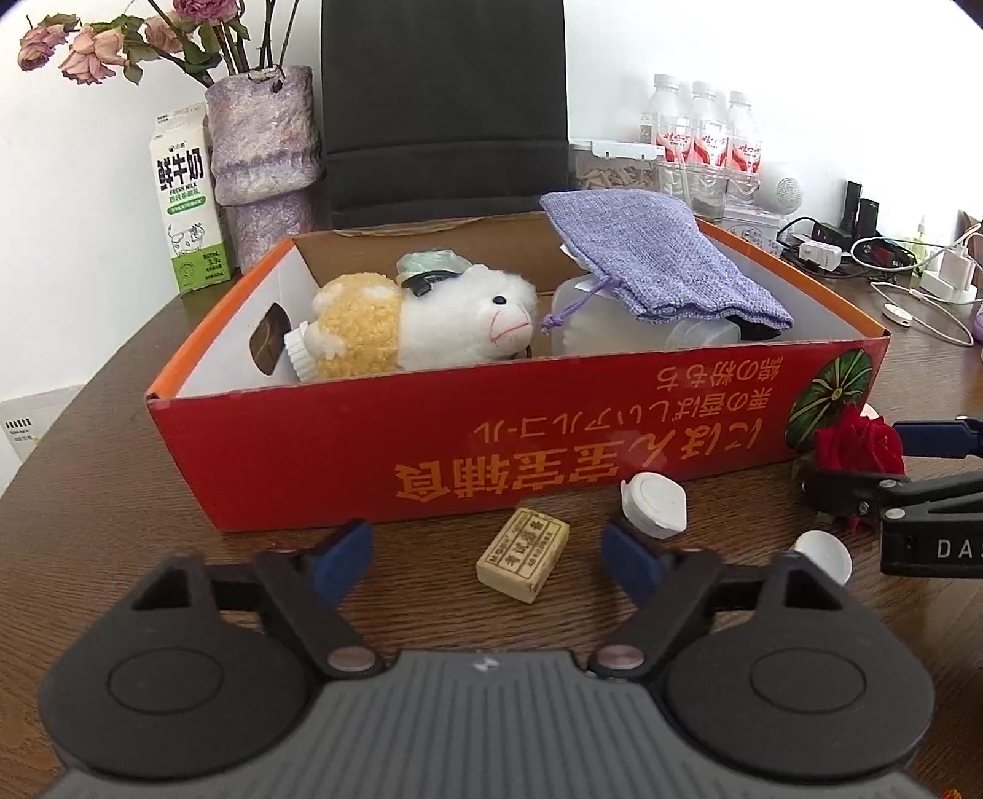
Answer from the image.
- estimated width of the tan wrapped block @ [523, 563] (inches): 1
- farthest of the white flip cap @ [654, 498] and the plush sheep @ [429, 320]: plush sheep
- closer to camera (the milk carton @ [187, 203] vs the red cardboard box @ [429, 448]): red cardboard box
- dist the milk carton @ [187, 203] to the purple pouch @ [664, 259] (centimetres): 52
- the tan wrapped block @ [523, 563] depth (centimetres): 15
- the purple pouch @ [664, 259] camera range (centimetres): 20
